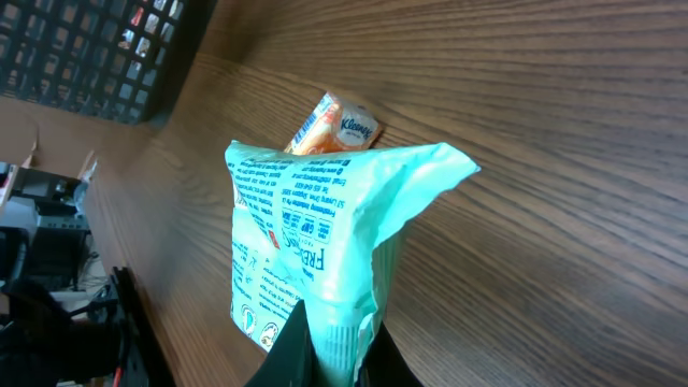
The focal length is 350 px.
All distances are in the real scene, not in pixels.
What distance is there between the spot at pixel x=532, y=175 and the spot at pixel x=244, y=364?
~28.9 cm
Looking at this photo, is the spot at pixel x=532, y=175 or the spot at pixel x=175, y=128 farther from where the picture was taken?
The spot at pixel x=175, y=128, by depth.
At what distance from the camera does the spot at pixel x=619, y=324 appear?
I'd estimate 15.8 cm.
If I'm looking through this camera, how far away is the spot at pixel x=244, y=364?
Estimated at 32.2 cm.
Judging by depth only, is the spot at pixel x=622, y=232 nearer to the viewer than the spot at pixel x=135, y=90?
Yep.
